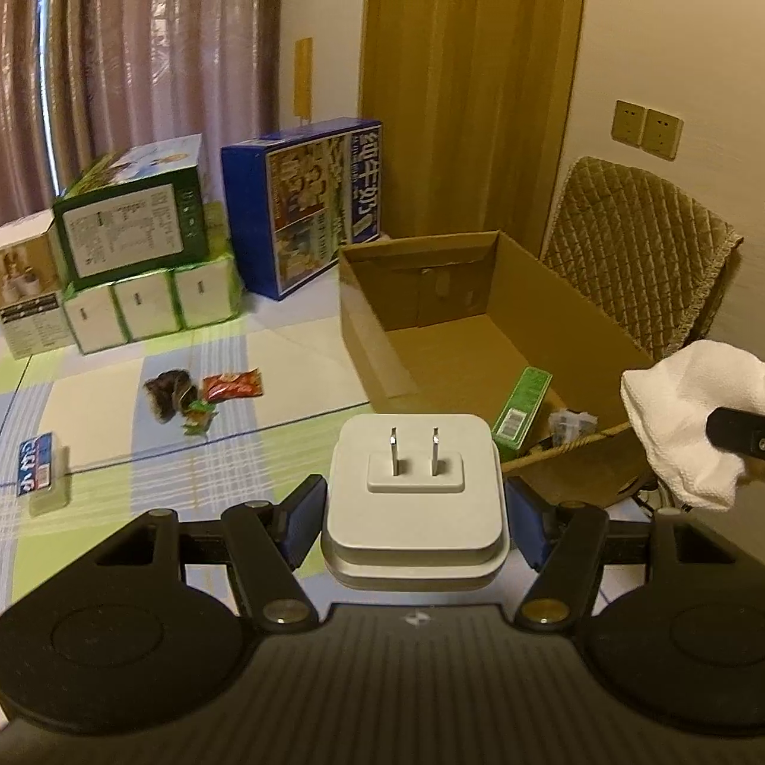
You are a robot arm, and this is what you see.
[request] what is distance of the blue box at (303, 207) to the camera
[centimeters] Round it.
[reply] 59 cm.
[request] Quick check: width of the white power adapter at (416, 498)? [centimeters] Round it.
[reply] 5 cm.
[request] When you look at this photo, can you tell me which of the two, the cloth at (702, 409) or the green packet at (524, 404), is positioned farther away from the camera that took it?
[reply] The green packet.
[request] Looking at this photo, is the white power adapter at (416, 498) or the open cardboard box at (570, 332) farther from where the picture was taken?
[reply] The open cardboard box.
